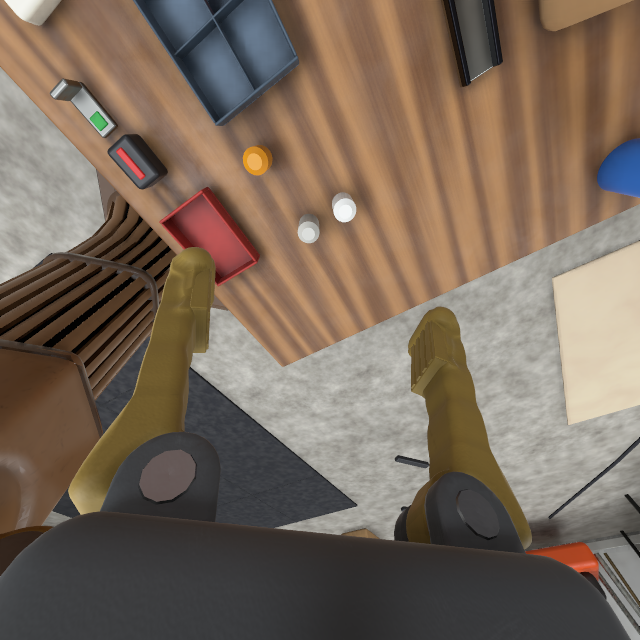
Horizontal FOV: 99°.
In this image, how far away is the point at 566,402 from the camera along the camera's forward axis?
1.869 meters

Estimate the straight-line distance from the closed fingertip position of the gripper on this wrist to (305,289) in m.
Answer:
0.371

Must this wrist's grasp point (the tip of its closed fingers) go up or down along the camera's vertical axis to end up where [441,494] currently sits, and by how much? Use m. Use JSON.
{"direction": "down", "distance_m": 0.047}

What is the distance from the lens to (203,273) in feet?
0.357

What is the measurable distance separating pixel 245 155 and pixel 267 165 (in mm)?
28

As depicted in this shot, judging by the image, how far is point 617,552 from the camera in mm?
3300

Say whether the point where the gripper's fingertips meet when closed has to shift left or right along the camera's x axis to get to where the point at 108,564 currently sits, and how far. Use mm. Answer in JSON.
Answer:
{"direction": "left", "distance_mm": 25}

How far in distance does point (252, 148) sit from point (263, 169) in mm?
25

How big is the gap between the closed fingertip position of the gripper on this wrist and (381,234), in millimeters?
352

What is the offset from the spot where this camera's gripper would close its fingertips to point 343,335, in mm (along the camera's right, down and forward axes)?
(48, 40, 430)

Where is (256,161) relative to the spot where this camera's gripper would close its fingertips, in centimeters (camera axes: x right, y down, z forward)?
(-8.0, -18.9, 20.6)

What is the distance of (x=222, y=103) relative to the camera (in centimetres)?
34.3

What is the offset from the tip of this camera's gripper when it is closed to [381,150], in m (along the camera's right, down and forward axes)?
(0.085, -0.227, 0.244)

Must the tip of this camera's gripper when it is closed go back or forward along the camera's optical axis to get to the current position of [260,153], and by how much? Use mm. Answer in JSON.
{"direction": "forward", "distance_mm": 203}

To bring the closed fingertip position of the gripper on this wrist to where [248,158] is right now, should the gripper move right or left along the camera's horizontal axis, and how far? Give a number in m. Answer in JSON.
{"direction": "left", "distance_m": 0.089}

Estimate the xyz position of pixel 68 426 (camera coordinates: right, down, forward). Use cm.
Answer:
(-41.0, 17.4, 44.6)

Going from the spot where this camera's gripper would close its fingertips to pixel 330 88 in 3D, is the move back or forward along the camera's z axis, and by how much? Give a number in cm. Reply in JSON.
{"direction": "forward", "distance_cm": 20.5}

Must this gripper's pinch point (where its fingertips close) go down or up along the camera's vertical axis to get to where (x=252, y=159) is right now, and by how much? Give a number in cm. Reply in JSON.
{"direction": "up", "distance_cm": 19.1}

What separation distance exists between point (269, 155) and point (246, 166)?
38mm

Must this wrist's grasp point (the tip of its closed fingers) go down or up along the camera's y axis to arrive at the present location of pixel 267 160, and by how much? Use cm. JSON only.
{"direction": "up", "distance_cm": 19.3}
